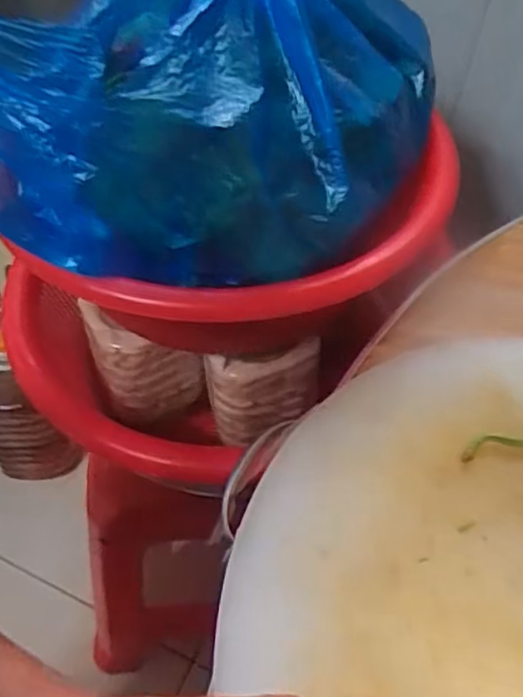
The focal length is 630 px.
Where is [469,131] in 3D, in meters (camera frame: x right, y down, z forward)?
(0.341, -0.356, 0.995)

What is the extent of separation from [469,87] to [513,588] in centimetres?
79.3

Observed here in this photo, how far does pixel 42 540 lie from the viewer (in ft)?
3.612

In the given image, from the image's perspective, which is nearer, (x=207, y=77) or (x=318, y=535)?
(x=207, y=77)

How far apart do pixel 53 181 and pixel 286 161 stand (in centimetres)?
13.5

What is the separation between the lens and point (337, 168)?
38.6 centimetres

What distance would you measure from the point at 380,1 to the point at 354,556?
41.3cm

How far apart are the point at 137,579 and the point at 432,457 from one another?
1.418 feet

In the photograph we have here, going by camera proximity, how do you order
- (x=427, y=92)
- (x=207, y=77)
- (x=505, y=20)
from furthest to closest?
(x=505, y=20), (x=427, y=92), (x=207, y=77)

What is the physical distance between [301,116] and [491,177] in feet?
2.490

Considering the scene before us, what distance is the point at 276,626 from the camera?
0.357m

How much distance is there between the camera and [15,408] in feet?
3.295

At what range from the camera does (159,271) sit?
16.07 inches

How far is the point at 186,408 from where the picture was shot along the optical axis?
0.654 metres

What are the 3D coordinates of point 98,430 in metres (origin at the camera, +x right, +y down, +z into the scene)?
(-0.127, 0.062, 0.512)

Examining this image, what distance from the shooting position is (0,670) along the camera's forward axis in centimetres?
31.3

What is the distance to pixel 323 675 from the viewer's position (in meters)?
0.346

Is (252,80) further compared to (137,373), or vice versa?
(137,373)

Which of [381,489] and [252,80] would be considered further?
[381,489]

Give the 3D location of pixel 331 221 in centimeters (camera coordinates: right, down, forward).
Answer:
(4.5, -8.3, 39.9)

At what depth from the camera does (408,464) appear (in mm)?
413

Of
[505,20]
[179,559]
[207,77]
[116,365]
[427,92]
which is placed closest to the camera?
[207,77]

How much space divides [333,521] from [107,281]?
201 mm
